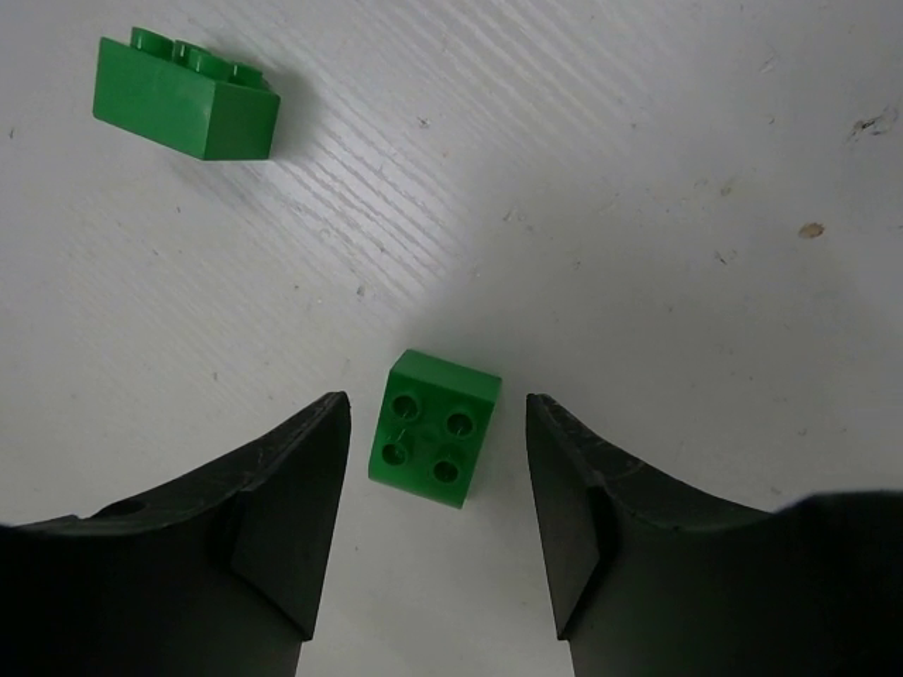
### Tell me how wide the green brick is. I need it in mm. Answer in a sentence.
My estimate is 31 mm.

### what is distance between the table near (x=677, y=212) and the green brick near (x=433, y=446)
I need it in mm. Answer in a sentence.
My estimate is 95 mm.

